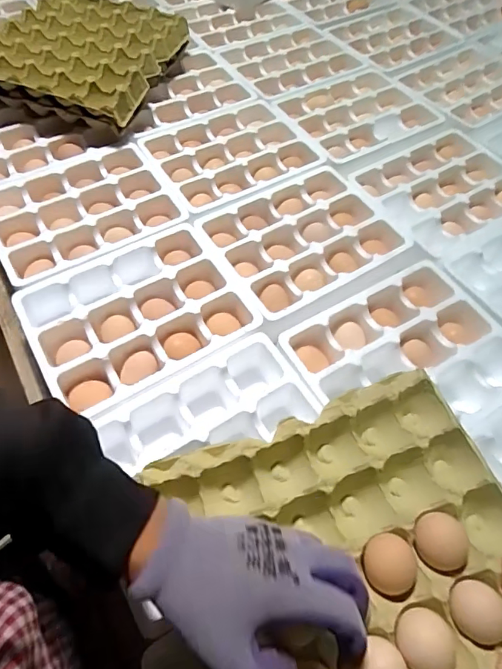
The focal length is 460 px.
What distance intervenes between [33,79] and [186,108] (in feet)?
0.82

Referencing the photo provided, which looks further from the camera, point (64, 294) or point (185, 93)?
point (185, 93)

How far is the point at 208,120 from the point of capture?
73.3cm

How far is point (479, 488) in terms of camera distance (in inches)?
17.56

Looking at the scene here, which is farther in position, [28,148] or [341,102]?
[341,102]

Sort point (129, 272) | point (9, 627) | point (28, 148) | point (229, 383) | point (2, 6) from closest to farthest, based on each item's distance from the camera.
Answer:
point (9, 627)
point (229, 383)
point (129, 272)
point (28, 148)
point (2, 6)

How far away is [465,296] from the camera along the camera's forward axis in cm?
59.3

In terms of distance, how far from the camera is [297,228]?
642mm

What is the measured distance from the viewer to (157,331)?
536mm

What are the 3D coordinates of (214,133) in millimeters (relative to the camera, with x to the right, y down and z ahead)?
(-60, -331, 730)

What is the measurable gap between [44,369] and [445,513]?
1.339ft

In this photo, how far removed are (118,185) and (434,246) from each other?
0.46m

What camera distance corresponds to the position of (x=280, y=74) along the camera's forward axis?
839 millimetres

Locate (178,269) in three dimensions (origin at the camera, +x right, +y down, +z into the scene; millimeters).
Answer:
(-92, -83, 576)

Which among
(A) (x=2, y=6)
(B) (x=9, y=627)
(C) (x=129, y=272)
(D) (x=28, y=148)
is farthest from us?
(A) (x=2, y=6)

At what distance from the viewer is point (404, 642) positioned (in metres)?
0.38

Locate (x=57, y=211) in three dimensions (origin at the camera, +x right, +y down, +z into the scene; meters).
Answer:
(-0.270, -0.171, 0.614)

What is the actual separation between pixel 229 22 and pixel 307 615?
102.9 centimetres

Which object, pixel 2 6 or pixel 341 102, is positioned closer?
pixel 341 102

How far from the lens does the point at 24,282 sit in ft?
1.77

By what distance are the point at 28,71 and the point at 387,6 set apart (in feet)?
2.71

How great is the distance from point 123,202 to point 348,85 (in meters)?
0.50

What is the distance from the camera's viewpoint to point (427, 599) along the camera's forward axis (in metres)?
0.40
